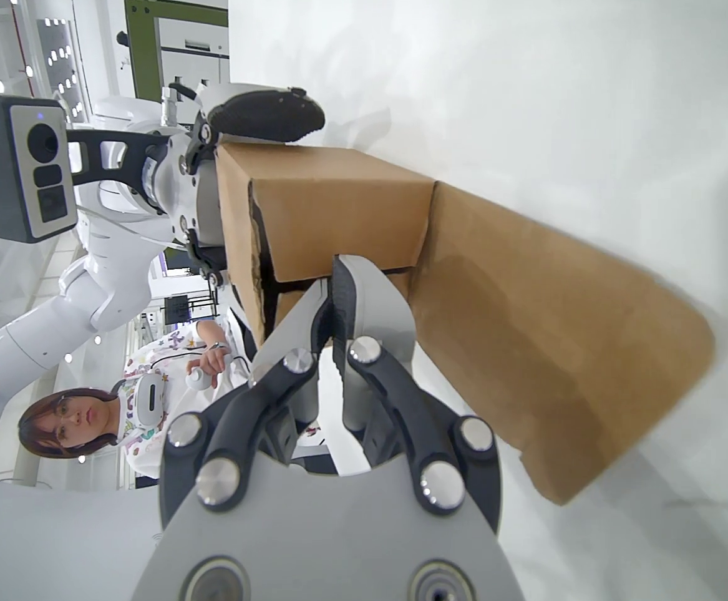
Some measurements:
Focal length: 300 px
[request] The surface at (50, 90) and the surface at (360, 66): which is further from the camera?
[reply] The surface at (50, 90)
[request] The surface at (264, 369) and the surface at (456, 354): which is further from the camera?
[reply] The surface at (456, 354)
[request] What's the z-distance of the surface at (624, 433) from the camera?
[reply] About 82 millimeters
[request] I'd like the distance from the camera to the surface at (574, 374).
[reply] About 92 millimeters
